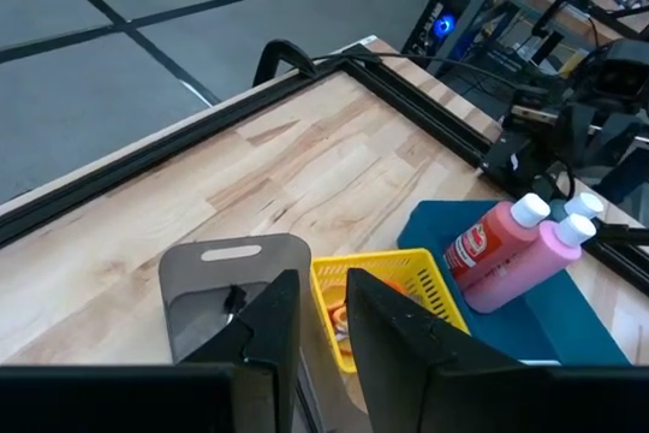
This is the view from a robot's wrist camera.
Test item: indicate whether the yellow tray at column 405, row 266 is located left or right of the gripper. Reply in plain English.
right
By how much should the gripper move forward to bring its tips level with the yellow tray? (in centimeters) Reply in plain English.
Around 30.9 cm to go.
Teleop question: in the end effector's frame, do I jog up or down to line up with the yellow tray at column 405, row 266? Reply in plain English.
It's down.
